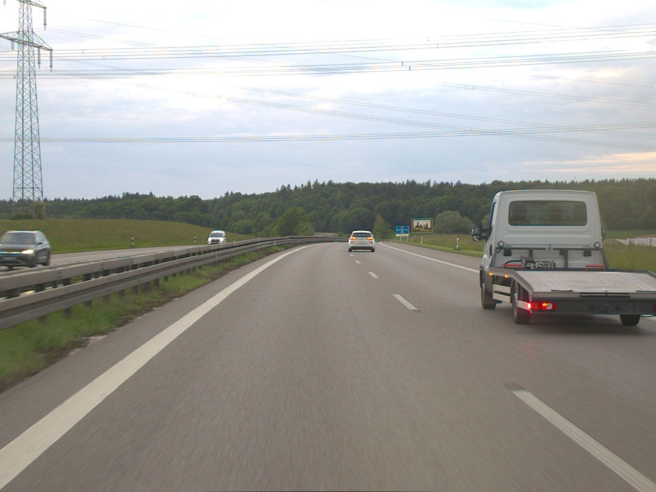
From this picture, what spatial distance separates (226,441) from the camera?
9871 mm

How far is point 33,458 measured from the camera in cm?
915

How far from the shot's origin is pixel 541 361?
15.9 m

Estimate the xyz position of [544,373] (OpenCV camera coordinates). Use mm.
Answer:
(2278, 1330, 14825)

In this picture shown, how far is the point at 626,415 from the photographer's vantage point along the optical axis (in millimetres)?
11565

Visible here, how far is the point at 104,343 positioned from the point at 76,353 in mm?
1681

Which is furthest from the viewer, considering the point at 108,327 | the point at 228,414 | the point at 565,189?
the point at 565,189

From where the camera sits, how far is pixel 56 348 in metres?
16.9

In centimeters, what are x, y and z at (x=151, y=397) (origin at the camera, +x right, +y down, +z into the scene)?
(-156, 133, 1240)

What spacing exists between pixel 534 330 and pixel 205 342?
207 inches

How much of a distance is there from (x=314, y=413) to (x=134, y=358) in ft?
16.5

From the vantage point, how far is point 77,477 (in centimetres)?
846

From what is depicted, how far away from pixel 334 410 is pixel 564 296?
757cm

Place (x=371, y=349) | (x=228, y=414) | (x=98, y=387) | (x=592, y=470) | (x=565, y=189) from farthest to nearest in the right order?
1. (x=565, y=189)
2. (x=371, y=349)
3. (x=98, y=387)
4. (x=228, y=414)
5. (x=592, y=470)

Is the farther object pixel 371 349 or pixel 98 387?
pixel 371 349

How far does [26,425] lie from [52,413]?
31.2 inches

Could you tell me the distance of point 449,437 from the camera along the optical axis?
33.5 feet

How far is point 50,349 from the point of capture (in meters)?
17.0

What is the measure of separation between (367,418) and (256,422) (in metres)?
0.93

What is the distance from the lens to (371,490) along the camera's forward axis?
8.10m

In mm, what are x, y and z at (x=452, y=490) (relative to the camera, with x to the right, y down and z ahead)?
(721, 1410, 8176)

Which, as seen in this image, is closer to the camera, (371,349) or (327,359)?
(327,359)

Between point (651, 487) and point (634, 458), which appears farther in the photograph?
point (634, 458)
